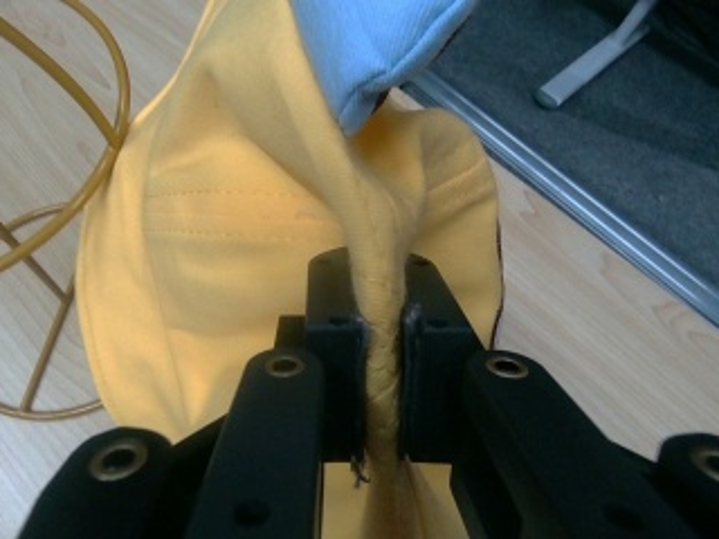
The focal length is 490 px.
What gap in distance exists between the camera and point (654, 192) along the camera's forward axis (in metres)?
1.260

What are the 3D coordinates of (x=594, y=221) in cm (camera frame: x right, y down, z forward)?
(54.5, -11.3, 118.8)

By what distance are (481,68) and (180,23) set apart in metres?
1.088

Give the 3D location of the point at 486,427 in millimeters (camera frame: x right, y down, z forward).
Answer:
(17, 21, 66)

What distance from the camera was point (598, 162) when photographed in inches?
50.15

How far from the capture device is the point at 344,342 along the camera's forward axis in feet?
0.256

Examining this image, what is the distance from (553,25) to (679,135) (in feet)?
1.560

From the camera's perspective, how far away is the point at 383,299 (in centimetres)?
8.8

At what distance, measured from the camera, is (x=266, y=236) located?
0.134 meters

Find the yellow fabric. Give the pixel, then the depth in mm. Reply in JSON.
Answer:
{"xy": [237, 212], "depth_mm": 136}

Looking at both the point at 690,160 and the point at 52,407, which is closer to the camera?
the point at 52,407

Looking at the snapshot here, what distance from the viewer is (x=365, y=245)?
0.295ft

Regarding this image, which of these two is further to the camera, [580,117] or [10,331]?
[580,117]

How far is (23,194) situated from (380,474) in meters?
0.387

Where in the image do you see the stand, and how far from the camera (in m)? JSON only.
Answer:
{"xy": [1, 259], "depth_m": 0.150}

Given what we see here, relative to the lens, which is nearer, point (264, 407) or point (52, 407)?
point (264, 407)

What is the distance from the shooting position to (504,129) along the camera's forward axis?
1277 mm

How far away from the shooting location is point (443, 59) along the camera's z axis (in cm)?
136.6

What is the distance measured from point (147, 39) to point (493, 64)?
3.783ft
